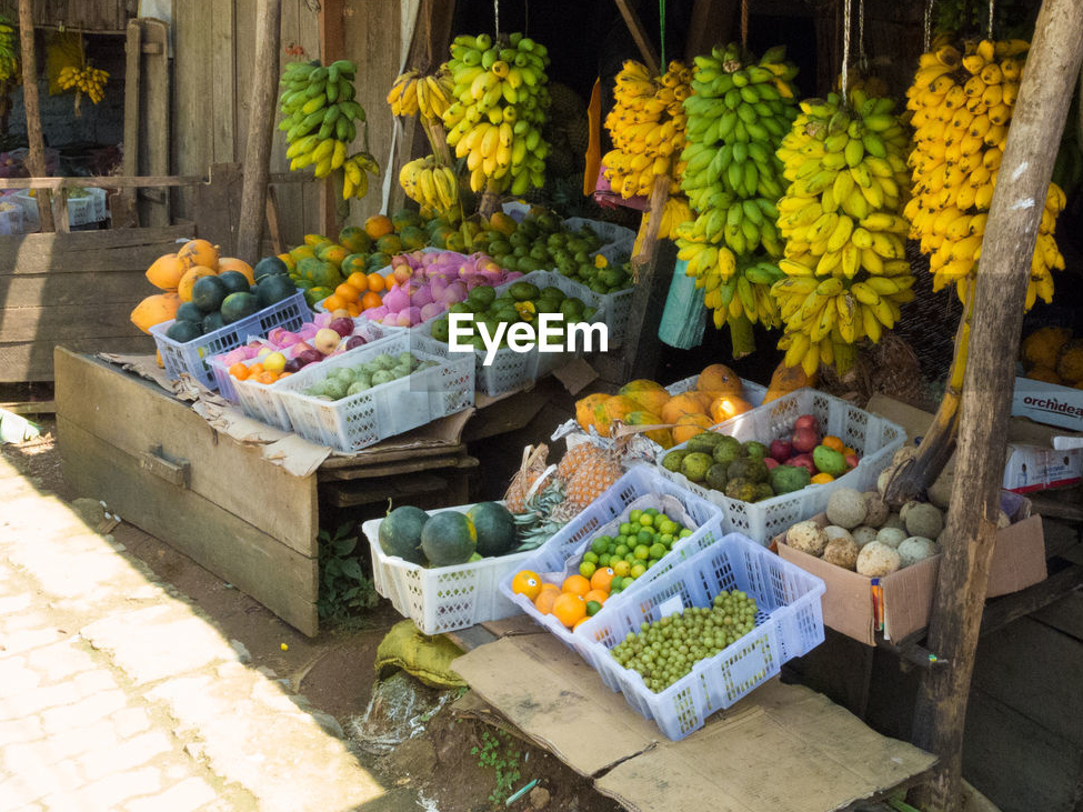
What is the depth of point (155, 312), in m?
5.996
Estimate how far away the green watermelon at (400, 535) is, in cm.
410.9
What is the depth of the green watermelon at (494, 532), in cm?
409.8
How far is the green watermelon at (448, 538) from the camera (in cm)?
394.5
